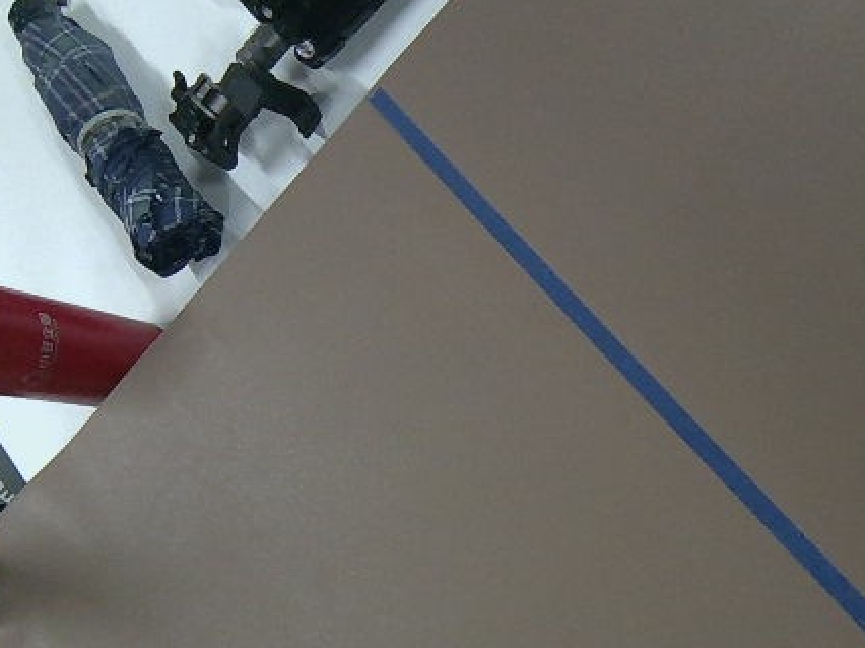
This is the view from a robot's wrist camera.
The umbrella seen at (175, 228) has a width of 5 cm.
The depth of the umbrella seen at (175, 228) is 61 cm.
